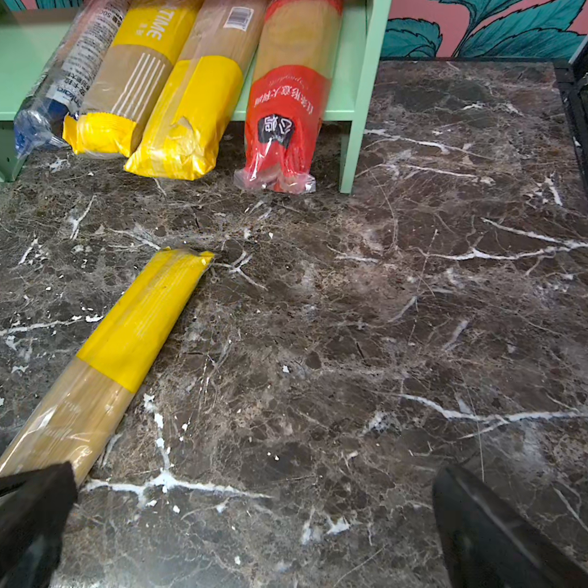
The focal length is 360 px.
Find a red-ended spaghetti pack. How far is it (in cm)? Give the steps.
Position in the image: (296, 51)
Opposite edges: (254, 77), (329, 89)
Span in pixels = √((329 - 254)² + (89 - 77)²) = 76 px
Physical span ≈ 7.0 cm
Distance from the camera = focal length · physical span / span in pixels = 360 · 7.0 / 76 = 33.2 cm
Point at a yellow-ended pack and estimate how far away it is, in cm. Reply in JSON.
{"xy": [200, 93], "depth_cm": 33.5}
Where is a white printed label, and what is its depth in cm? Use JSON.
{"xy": [240, 15], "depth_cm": 38.9}
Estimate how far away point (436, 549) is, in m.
0.297
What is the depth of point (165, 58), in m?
0.385
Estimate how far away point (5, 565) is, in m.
0.069
